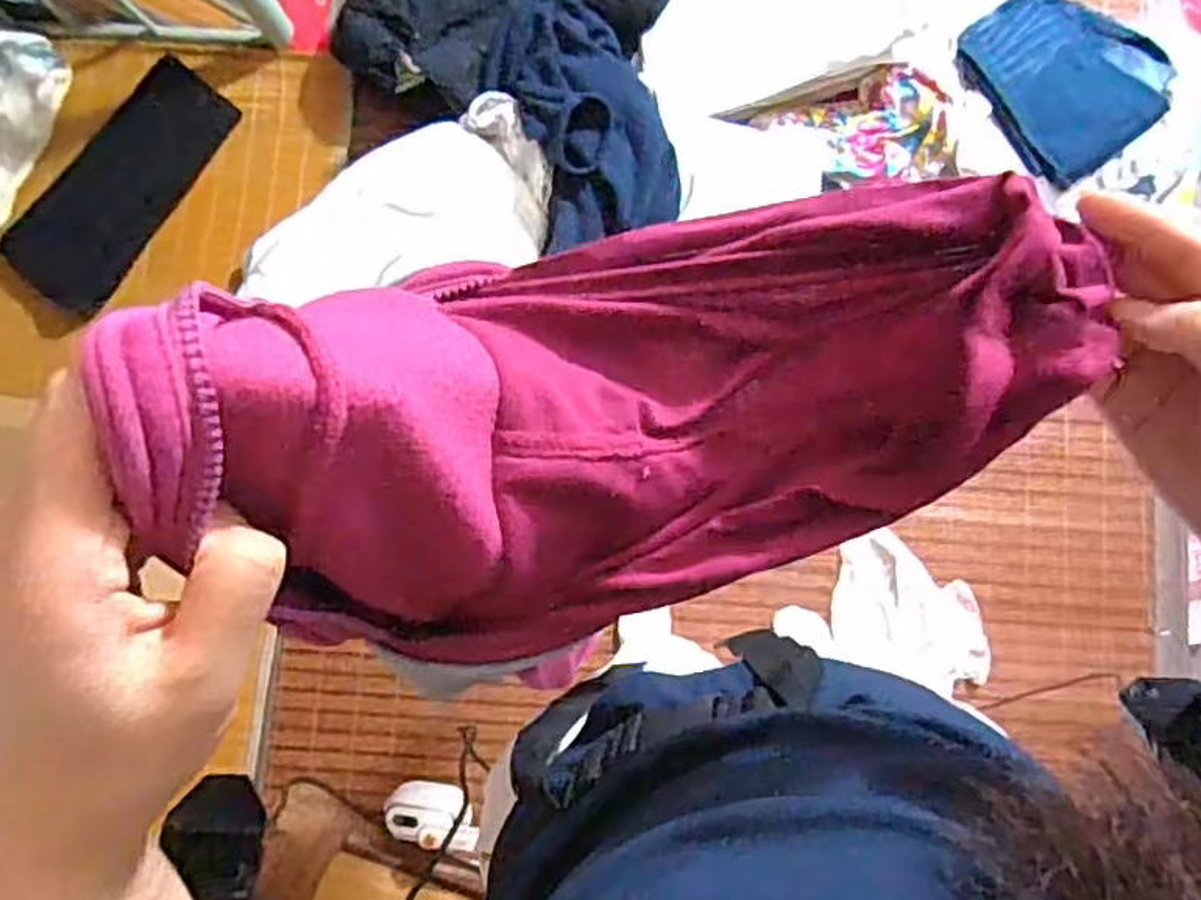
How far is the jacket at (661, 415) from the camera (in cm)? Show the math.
Endpoints: (117, 510), (1117, 358)
Actual size ≈ 35.0 cm
Size in pixels = √((1117 − 117)² + (510 − 358)²) = 1011 px
Focal length ≈ 870 px
Distance from the camera = focal length × actual size ÷ size in pixels = 870 × 35.0 ÷ 1011 = 30.1 cm
